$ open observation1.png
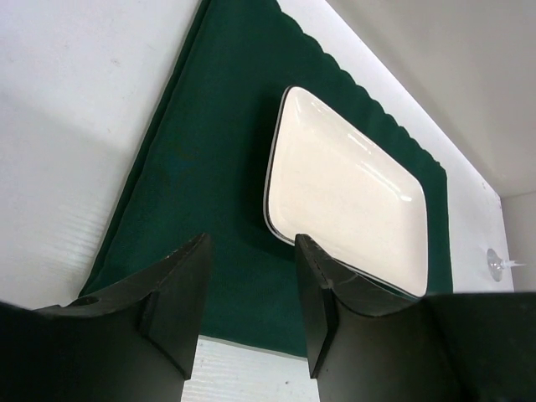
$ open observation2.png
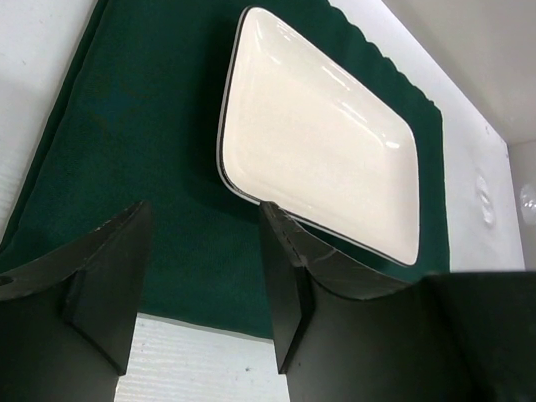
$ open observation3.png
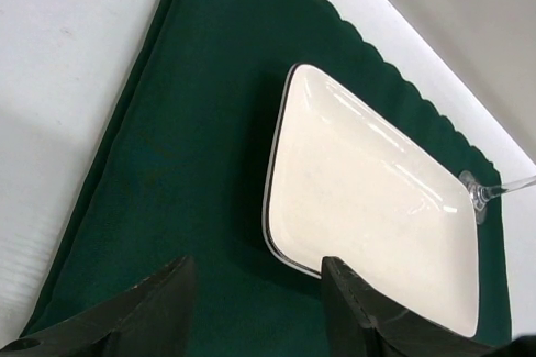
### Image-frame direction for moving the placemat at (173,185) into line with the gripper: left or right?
right

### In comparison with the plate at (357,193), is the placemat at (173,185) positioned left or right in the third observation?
left

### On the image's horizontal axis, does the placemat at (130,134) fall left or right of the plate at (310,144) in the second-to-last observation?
left

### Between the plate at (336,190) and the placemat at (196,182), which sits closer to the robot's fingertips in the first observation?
placemat

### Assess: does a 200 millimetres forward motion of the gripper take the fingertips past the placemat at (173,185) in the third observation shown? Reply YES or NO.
YES

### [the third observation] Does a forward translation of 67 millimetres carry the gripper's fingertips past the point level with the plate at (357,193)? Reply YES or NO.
NO

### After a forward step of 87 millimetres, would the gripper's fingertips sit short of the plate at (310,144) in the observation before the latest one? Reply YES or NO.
YES

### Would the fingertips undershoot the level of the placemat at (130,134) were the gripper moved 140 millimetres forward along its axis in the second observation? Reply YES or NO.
NO

